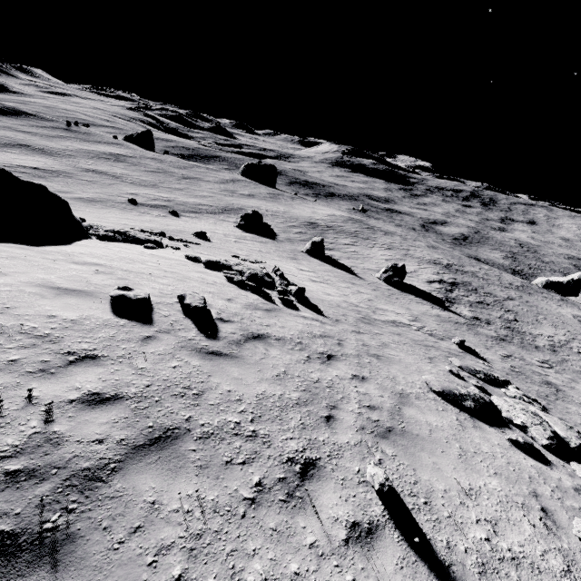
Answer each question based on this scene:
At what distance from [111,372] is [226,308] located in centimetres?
468

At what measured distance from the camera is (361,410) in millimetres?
6367

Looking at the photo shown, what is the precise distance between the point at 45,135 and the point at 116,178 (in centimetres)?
4502

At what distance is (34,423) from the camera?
3629 millimetres

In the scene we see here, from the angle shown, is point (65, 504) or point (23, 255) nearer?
point (65, 504)

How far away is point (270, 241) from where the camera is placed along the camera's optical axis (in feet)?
113

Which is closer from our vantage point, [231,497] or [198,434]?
[231,497]

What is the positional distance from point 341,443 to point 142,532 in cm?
332

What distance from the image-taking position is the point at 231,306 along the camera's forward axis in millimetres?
9695

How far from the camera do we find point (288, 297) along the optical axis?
13492 mm

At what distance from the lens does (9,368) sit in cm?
428

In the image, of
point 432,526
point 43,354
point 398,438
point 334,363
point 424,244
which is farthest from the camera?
point 424,244

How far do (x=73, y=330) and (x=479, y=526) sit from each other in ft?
25.4

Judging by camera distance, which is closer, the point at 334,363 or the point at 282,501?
the point at 282,501

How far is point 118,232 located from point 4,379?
13.9 metres

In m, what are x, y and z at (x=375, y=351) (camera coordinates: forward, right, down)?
(10.39, 3.04, 2.19)

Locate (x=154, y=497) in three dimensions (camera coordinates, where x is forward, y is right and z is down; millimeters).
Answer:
(3346, -1563, 2389)

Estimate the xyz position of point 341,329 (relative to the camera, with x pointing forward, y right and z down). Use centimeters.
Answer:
(1146, 202, 156)

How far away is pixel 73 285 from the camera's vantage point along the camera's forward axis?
24.2 ft

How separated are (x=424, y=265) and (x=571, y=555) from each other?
3867 centimetres

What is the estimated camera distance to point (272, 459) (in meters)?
4.40

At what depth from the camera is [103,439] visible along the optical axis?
3.76 metres

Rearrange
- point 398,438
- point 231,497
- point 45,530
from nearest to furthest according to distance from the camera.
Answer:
1. point 45,530
2. point 231,497
3. point 398,438
